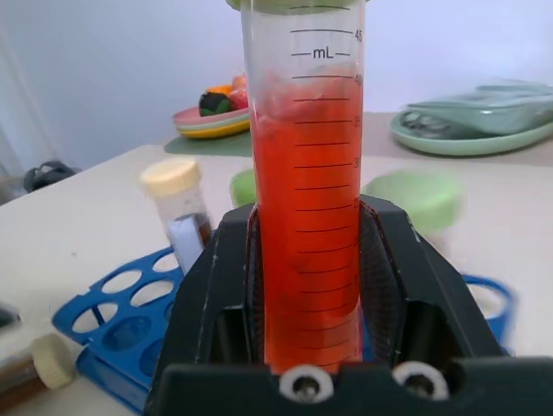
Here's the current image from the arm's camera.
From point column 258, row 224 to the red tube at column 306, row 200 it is 1.4 cm.
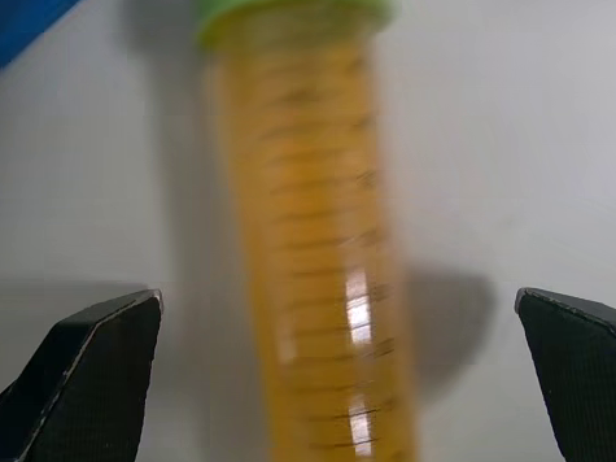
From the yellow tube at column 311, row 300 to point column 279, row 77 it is 4.1 cm.
